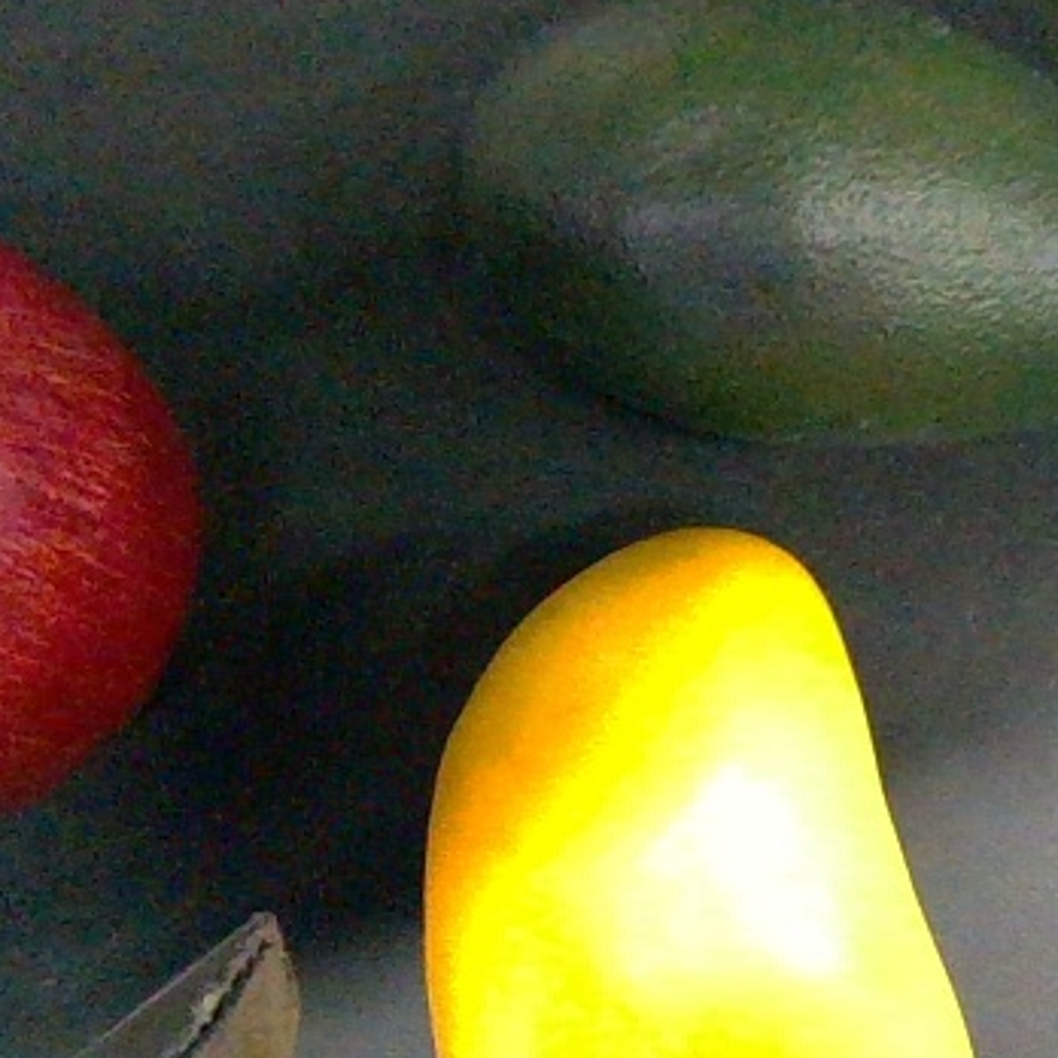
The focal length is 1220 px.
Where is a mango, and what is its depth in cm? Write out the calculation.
Position in the image: (700, 995)
Endpoints: (434, 1015), (933, 942)
Apparent size = √((933 - 434)² + (1015 - 942)²) = 504 px
Real size ≈ 5.5 cm
Distance = focal length × real size / apparent size = 1220 × 5.5 / 504 = 13.3 cm
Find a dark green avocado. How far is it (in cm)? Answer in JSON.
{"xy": [852, 205], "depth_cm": 13.6}
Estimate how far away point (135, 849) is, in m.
0.172
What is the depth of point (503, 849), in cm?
12.9
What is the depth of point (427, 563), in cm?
17.9
